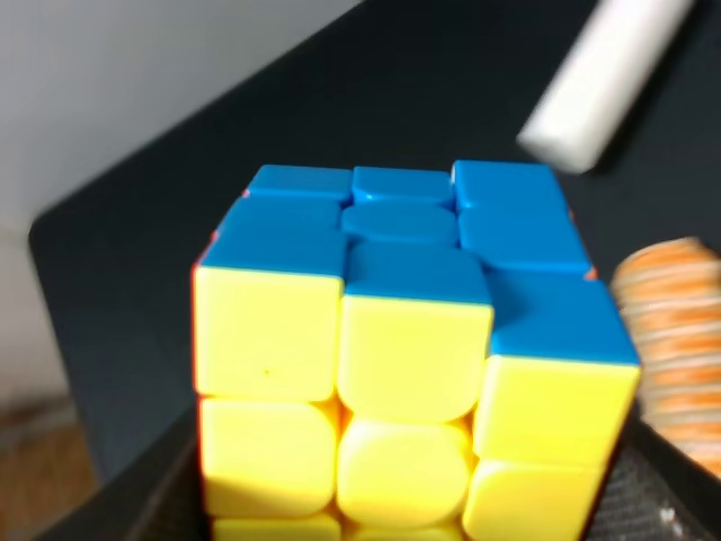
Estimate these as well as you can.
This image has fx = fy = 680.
nearest pick (point (623, 122), point (674, 326)) ... Point (674, 326)
distance camera to the cylinder at pixel (603, 79) ... 457 millimeters
point (213, 166) compared to the roll at pixel (676, 339), nearer ... The roll at pixel (676, 339)
direct distance the roll at pixel (676, 339)–the cylinder at pixel (603, 79) ... 176 millimeters
distance point (623, 122) to point (551, 114) ... 58 millimeters
distance from point (586, 426) to point (703, 435) ... 362 millimeters
